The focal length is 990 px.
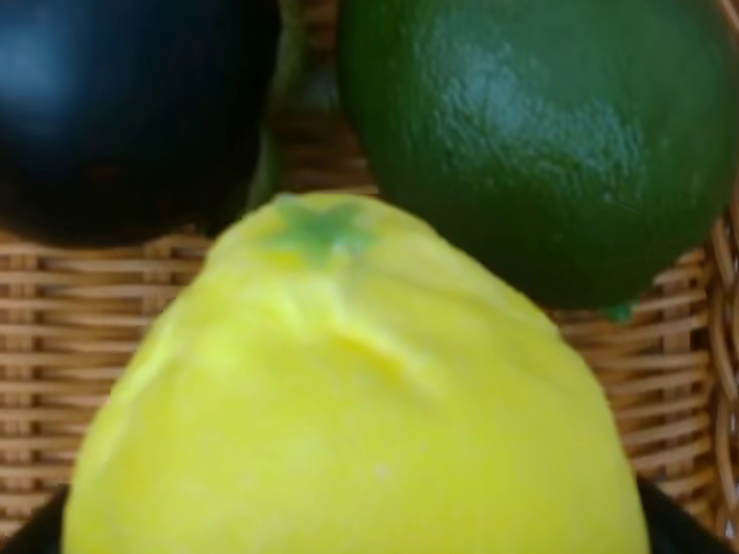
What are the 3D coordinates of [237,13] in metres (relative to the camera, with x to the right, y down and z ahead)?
(-0.022, -0.044, 0.165)

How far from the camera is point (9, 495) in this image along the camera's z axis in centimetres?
20.2

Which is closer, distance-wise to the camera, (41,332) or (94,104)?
(94,104)

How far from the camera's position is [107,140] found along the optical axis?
0.156 meters

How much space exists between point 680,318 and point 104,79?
0.134m

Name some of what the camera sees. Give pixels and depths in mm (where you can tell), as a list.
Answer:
- yellow lemon [356,456]
- mangosteen [76,60]: 151 mm

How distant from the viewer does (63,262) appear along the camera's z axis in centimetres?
20.9

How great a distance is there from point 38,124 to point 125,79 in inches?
0.60

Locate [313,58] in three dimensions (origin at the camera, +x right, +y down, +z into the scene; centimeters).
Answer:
(-1.2, -4.7, 21.4)

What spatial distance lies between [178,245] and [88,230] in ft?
0.139

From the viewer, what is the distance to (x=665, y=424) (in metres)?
0.218

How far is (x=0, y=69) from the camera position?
150 mm

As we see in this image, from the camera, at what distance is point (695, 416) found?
0.220 m

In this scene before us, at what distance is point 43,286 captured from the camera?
0.681 feet

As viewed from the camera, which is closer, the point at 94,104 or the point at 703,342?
the point at 94,104

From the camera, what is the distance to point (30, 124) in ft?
0.502
